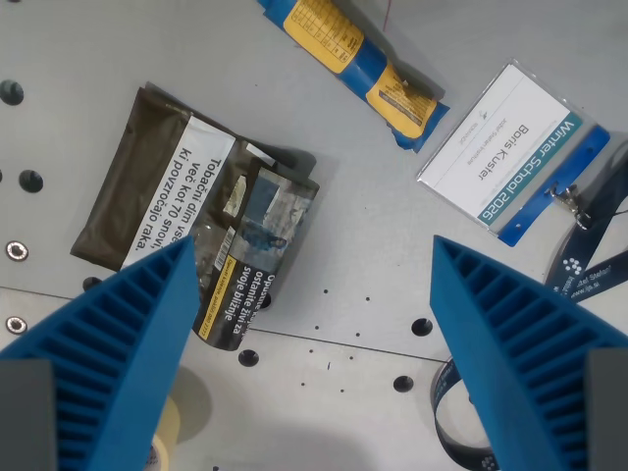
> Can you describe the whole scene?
Two blue gripper fingers reach in from the lower left and right over a grey surface dotted with holes. A dark brown tobacco pouch with warning labels lies on the left, and a blue and yellow packet is at the top. On the right are a name badge in a clear holder and a dark strap, with a roll of yellowish tape at the lower left.
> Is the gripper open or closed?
It is open.
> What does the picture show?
A gripper with blue fingers is above a grey surface holding a dark tobacco pouch, a blue and yellow wrapper, a name badge and a dark lanyard.
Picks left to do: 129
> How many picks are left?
There are 129 picks left to do.
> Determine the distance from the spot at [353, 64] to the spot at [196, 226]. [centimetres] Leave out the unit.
18
